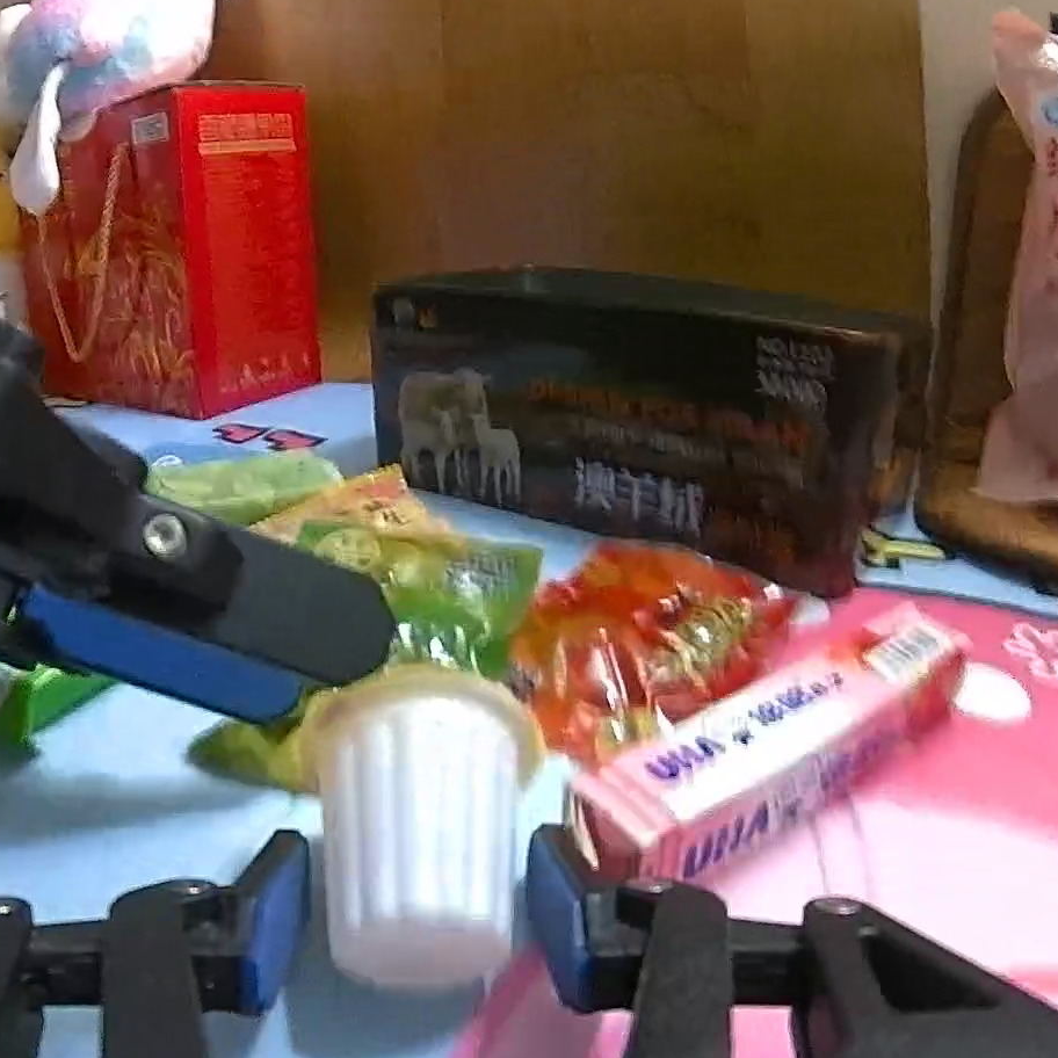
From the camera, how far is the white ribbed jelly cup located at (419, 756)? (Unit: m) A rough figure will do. Maybe 0.13 m.
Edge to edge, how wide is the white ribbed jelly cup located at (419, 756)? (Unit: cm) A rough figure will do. I'd say 3 cm.
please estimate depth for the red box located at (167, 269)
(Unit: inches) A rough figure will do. Around 17 in.
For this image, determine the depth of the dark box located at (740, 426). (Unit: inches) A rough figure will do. Somewhere near 10 in.
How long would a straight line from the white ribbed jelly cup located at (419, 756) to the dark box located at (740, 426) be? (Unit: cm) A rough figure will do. Approximately 18 cm.
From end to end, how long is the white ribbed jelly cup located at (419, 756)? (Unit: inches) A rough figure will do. Estimated 2 in.
